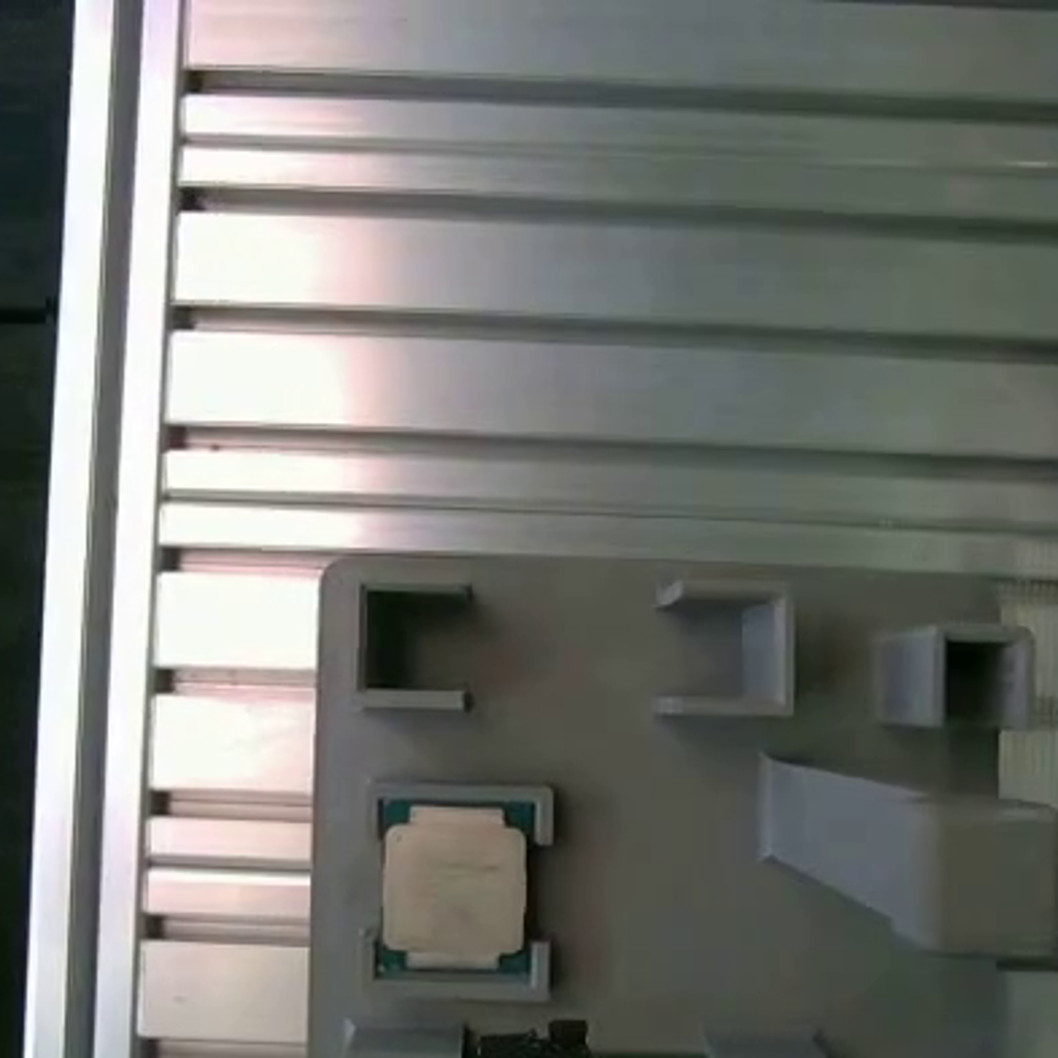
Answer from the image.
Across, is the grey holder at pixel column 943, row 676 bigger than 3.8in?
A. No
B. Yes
A
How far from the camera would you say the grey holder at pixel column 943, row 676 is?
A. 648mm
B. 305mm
B
